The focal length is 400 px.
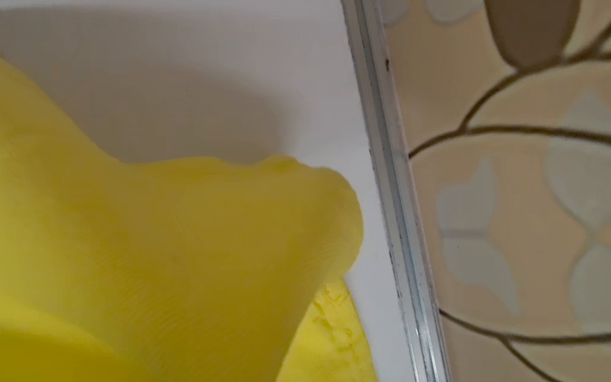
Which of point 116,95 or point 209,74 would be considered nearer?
point 116,95

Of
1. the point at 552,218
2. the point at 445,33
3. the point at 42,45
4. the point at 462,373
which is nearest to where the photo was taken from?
the point at 42,45

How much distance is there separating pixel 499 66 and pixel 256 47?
0.155 metres

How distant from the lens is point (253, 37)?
26.0 centimetres

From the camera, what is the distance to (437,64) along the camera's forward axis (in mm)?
325

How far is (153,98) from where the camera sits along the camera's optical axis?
22.9cm

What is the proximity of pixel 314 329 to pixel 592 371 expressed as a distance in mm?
161

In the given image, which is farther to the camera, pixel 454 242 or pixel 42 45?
pixel 454 242

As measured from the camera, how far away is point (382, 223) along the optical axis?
0.290m

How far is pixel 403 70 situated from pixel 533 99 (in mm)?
112

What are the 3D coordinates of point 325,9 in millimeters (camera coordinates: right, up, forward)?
(11, 116, 285)

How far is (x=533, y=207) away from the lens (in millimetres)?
281

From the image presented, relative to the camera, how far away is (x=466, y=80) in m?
0.306

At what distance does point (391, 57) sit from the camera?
1.191 feet

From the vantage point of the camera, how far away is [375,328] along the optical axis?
0.282m

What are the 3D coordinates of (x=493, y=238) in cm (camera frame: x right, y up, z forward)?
(12.8, -3.2, 31.0)

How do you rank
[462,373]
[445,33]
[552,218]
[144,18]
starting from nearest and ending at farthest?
[144,18]
[552,218]
[445,33]
[462,373]

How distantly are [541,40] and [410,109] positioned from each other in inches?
4.26

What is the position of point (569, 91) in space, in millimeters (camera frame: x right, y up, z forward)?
(142, 51, 252)

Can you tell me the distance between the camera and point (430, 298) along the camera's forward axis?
363 mm

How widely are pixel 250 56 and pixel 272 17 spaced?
1.20 inches

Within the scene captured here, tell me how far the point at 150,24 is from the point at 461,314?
1.004 ft

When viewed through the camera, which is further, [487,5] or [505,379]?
[505,379]
